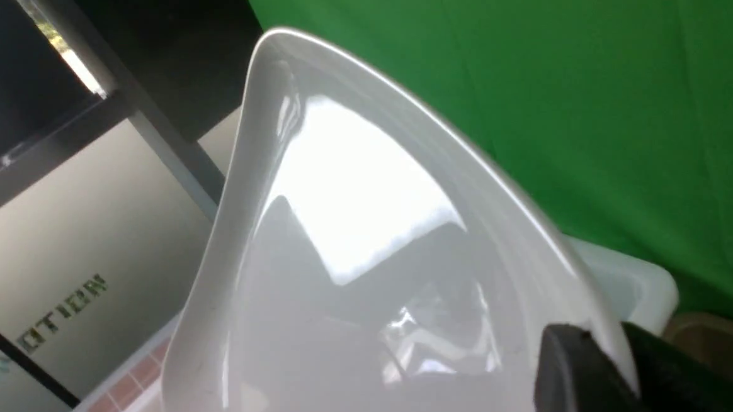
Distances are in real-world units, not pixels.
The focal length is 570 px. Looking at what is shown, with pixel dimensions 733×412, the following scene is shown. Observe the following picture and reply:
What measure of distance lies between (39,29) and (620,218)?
958 mm

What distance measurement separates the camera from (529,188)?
1.688 ft

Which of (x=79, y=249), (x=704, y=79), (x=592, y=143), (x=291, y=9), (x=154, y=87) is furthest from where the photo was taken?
(x=79, y=249)

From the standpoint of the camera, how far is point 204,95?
1.002 meters

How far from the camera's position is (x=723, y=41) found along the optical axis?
309mm

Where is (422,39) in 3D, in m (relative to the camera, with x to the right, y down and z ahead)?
(0.048, -0.143, 0.493)

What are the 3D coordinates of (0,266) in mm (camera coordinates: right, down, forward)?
(-670, 111, 1067)

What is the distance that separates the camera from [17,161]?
0.963 metres

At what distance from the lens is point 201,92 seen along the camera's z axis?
997mm

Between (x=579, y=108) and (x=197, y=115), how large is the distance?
0.742 m

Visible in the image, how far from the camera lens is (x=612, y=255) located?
1.532 ft

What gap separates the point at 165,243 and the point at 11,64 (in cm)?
44.5

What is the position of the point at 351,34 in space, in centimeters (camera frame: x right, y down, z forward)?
(-1.4, -16.8, 56.4)

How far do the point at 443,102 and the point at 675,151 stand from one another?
8.29 inches

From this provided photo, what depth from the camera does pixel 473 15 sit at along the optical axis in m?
0.432

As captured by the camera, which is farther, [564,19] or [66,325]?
[66,325]

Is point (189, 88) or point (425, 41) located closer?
point (425, 41)

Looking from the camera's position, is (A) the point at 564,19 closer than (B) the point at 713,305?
Yes

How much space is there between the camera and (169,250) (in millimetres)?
1248

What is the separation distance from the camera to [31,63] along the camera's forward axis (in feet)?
3.211

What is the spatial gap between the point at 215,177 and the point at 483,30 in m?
0.895

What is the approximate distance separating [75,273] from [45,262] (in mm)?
60

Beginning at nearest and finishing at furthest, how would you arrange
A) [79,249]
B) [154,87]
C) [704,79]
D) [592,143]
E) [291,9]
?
1. [704,79]
2. [592,143]
3. [291,9]
4. [154,87]
5. [79,249]
